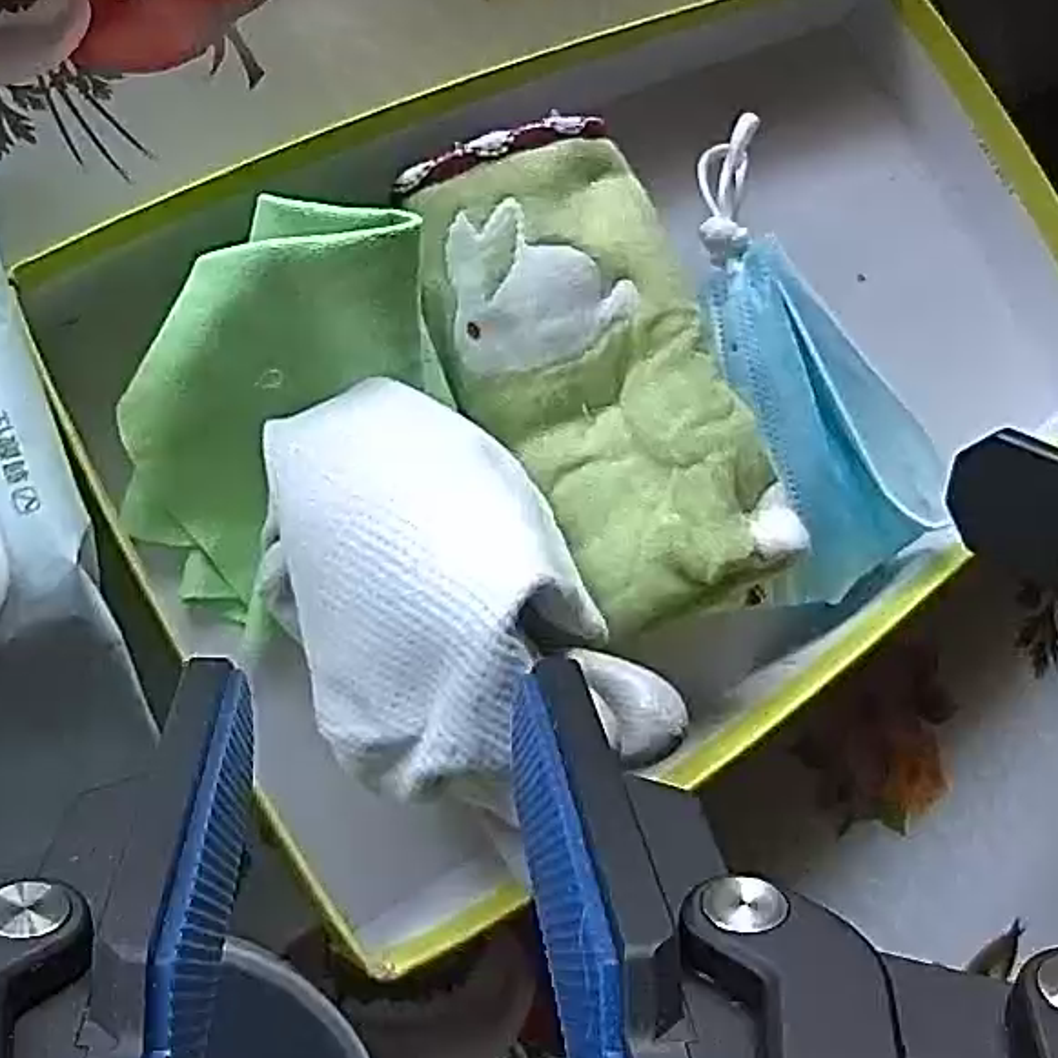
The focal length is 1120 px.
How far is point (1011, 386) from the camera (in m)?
0.303
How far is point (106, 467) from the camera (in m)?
0.227
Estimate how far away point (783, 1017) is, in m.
0.066
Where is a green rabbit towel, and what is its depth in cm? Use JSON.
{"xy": [556, 294], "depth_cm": 23.0}
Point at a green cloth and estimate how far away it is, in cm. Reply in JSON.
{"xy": [292, 317], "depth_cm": 21.4}
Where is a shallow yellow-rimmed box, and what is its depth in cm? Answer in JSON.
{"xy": [900, 186], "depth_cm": 31.5}
